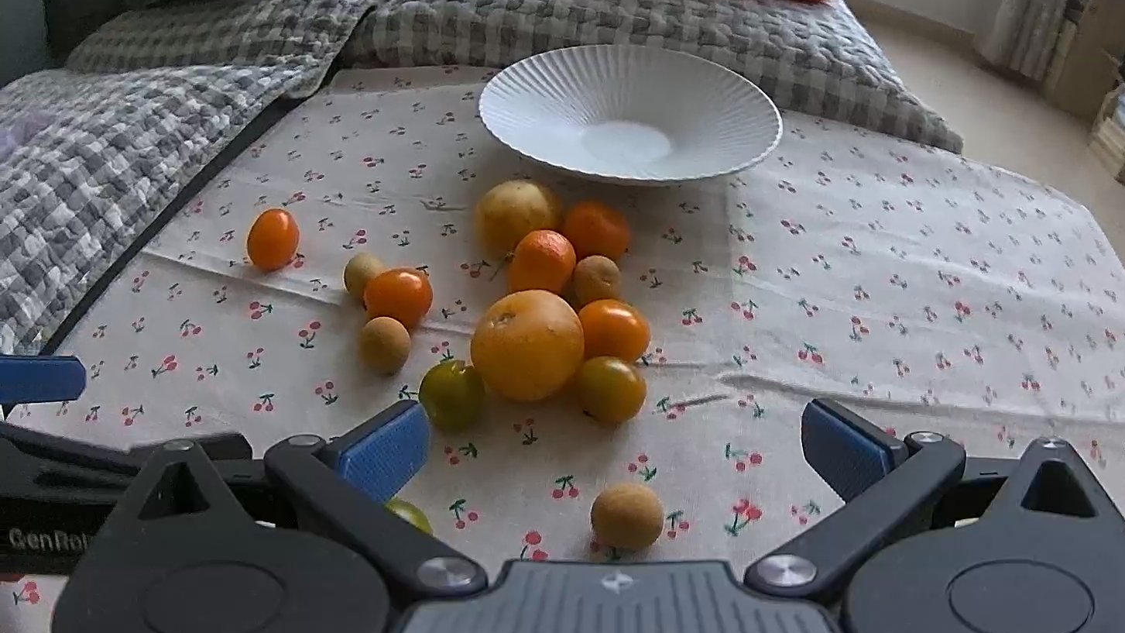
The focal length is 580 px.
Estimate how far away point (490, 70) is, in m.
0.508
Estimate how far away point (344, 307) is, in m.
0.289
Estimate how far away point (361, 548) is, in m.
0.060
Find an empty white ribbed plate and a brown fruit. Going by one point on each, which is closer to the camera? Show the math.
Empty white ribbed plate: pixel (543, 93), depth ≈ 42.8 cm
Brown fruit: pixel (628, 517), depth ≈ 19.9 cm
Compare the depths: 19.9 < 42.8
Answer: brown fruit
